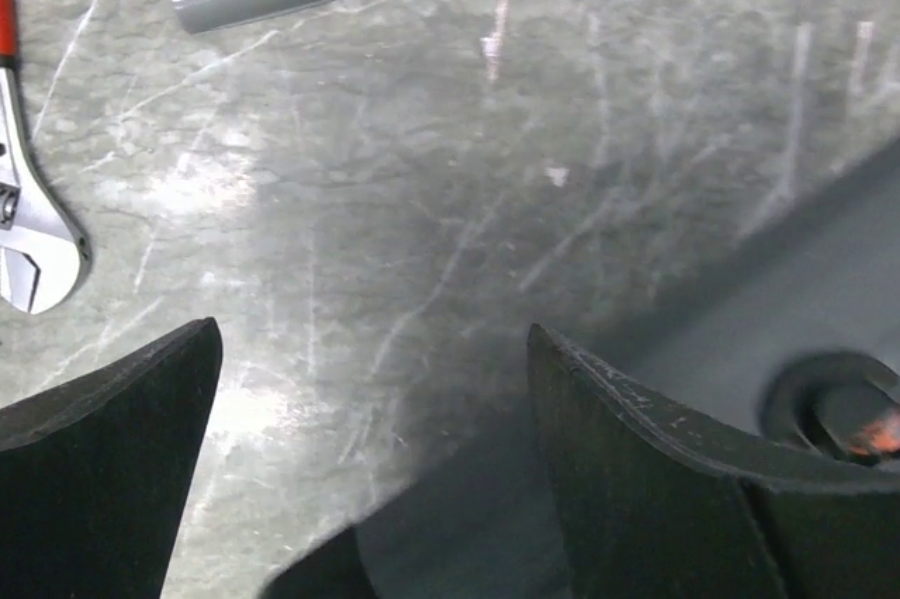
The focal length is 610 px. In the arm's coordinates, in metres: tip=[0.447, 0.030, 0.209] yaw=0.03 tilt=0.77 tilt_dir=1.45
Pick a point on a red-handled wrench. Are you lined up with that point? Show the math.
Red-handled wrench: at (6, 213)
Going straight down, the gripper lands at: (335, 253)
Gap right in the image ≈ -0.166 m
Gap up in the image ≈ 0.023 m
Image right, in the arm's axes = (cos(yaw), sin(yaw)) = (cos(0.03), sin(0.03)) = (1.000, 0.030)
Image up, in the arm's axes = (-sin(yaw), cos(yaw)) = (-0.030, 1.000)
Move = gap right × image right + gap up × image up = -0.166 × (1.000, 0.030) + 0.023 × (-0.030, 1.000) = (-0.167, 0.018) m
New position = tip + move = (0.447, 0.030) + (-0.167, 0.018) = (0.280, 0.048) m
Length of the move = √((-0.167)² + 0.018²) = 0.168 m
Lined up (within 0.02 m)? 0.168 ≥ 0.02, so no
